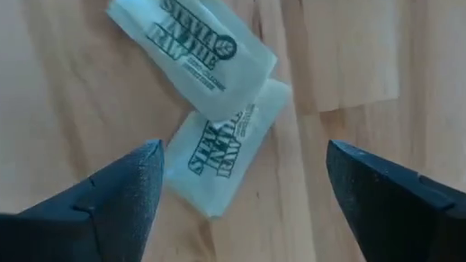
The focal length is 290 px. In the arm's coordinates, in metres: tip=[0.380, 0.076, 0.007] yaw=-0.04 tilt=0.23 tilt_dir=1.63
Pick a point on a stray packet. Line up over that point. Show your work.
Stray packet: at (215, 60)
Spot straight below the gripper: (245, 141)
Error right in the image ~ -0.012 m
Error up in the image ~ 0.033 m
Image right, in the arm's axes = (cos(yaw), sin(yaw)) = (cos(-0.04), sin(-0.04)) = (0.999, -0.040)
Image up, in the arm's axes = (-sin(yaw), cos(yaw)) = (0.040, 0.999)
Move = error right * image right + error up * image up = -0.012 * (0.999, -0.040) + 0.033 * (0.040, 0.999) = (-0.011, 0.033) m
Goal = tip + move = (0.380, 0.076) + (-0.011, 0.033) = (0.369, 0.109) m
Length of the move = sqrt((-0.011)**2 + 0.033**2) = 0.035 m
Lined up before moving (within 0.02 m)? 0.035 >= 0.02, so no
